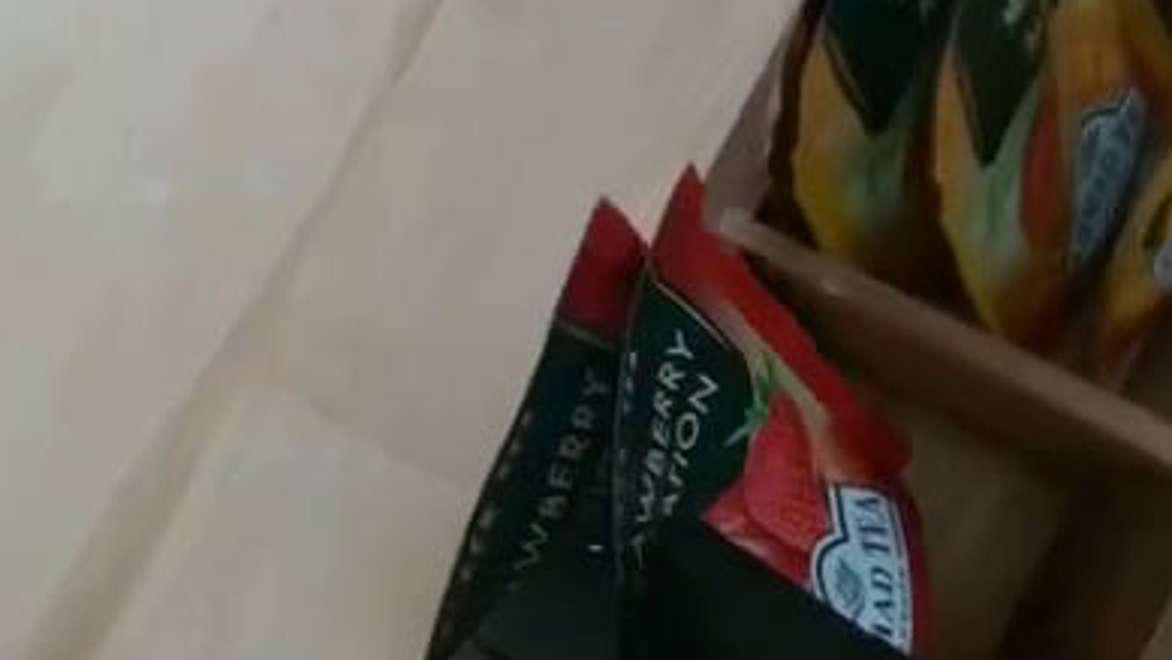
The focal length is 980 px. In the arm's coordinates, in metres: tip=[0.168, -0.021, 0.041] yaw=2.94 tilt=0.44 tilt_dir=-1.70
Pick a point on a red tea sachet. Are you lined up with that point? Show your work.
Red tea sachet: at (787, 474)
Where the gripper would land: (610, 521)
Offset right in the picture ~ 0.019 m
Offset up in the picture ~ 0.008 m
Picture right, in the arm's axes = (cos(yaw), sin(yaw)) = (cos(2.94), sin(2.94)) = (-0.980, 0.200)
Picture up, in the arm's axes = (-sin(yaw), cos(yaw)) = (-0.200, -0.980)
Move = offset right * picture right + offset up * picture up = 0.019 * (-0.980, 0.200) + 0.008 * (-0.200, -0.980) = (-0.020, -0.004) m
Goal = tip + move = (0.168, -0.021) + (-0.020, -0.004) = (0.148, -0.025) m
Length of the move = sqrt((-0.020)**2 + (-0.004)**2) = 0.02040 m
Lined up (within 0.02 m)? 0.02040 >= 0.02, so no
